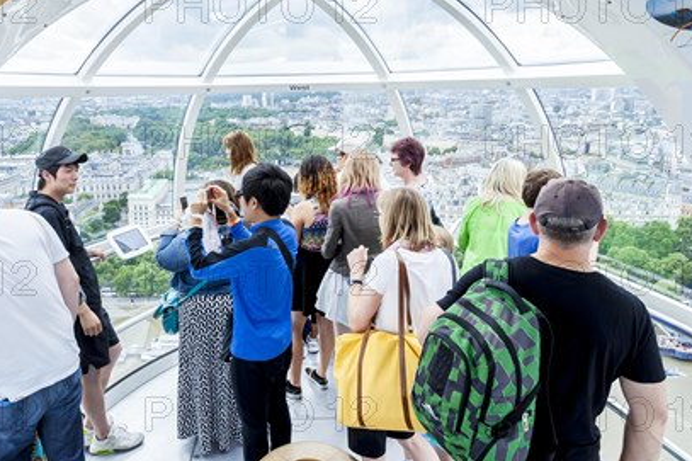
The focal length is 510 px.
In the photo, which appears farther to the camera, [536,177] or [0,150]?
[0,150]

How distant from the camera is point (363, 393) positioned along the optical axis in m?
2.48

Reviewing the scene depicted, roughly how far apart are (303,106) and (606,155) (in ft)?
10.2

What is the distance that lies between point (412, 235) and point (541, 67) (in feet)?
10.2

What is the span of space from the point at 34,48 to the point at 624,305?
14.3 ft

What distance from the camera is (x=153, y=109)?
5083mm

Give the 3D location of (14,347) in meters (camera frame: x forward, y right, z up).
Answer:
(2.03, -1.34, -0.47)

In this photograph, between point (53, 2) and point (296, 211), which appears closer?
point (53, 2)

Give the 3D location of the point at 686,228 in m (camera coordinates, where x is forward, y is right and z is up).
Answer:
(4.24, 2.65, 0.03)

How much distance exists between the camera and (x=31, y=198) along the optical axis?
2.80 meters

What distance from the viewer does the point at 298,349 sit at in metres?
4.18

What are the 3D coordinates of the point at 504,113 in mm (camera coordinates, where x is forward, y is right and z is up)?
(5702, 1726, 1301)

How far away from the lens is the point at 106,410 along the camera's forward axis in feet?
12.5

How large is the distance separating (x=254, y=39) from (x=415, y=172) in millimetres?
2556

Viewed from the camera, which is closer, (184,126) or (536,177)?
(536,177)

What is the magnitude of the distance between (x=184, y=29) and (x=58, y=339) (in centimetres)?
363

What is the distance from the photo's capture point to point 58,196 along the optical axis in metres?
2.90

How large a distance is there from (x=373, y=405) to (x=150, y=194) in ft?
12.7

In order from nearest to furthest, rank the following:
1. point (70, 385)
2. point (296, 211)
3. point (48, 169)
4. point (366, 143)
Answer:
point (70, 385)
point (48, 169)
point (296, 211)
point (366, 143)

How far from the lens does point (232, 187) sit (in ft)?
11.6

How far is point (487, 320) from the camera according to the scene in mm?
1694

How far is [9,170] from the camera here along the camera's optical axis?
4144 millimetres

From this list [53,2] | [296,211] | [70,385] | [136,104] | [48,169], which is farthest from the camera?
[136,104]
